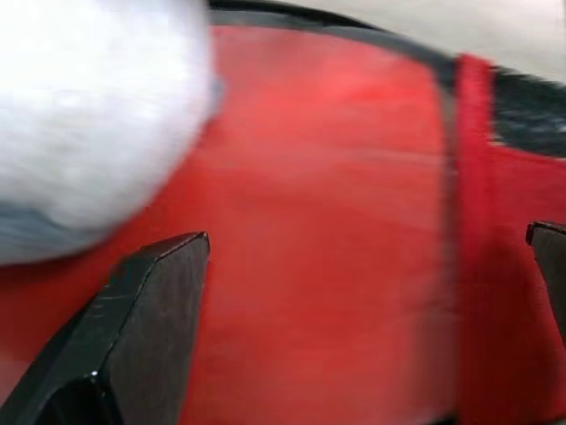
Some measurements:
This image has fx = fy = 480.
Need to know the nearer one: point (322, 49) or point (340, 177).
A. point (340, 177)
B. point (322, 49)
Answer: A
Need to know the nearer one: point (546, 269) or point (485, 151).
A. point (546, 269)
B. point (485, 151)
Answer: A
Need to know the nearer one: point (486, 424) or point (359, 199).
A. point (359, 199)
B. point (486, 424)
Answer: B
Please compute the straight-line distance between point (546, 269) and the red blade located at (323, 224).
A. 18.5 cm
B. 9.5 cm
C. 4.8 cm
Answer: C
